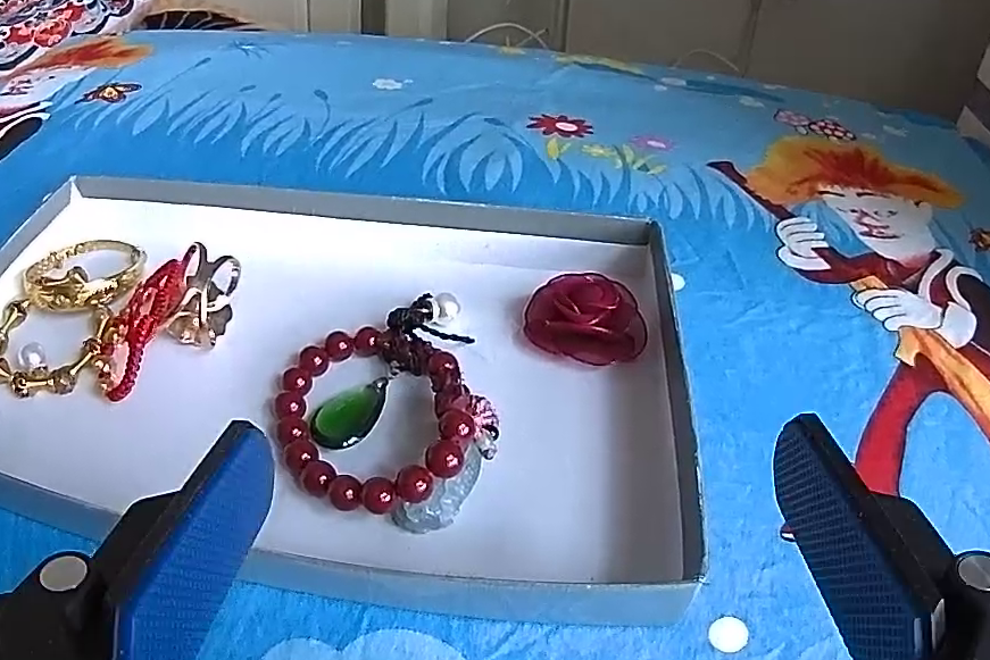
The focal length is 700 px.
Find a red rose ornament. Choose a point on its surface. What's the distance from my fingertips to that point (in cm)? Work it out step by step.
Where the fingertips would meet: pixel (532, 439), depth ≈ 12.9 cm
Red rose ornament: pixel (587, 319), depth ≈ 26.2 cm
Forward = object depth - fingertip depth = 26.2 - 12.9 = 13.3 cm
Right of the fingertips ≈ 2.2 cm
Down from the fingertips ≈ -0.9 cm
Straight-line distance = sqrt(forward^2 + right^2 + down^2) = sqrt(13.3^2 + 2.2^2 + (-0.9)^2) = 13.5 cm
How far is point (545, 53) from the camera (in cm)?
53.8
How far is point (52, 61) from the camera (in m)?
0.486
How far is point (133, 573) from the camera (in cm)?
6.8
